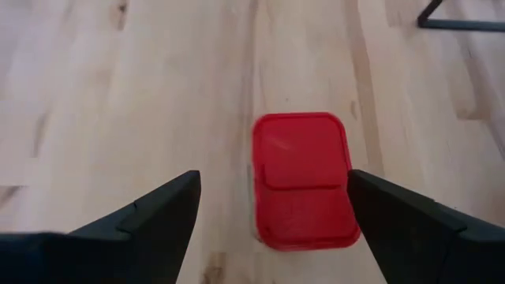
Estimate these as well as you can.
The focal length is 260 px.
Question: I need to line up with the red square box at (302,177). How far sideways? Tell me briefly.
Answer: Maybe 0.012 m to the right.

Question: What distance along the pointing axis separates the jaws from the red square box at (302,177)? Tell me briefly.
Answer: 0.007 m along the approach axis.

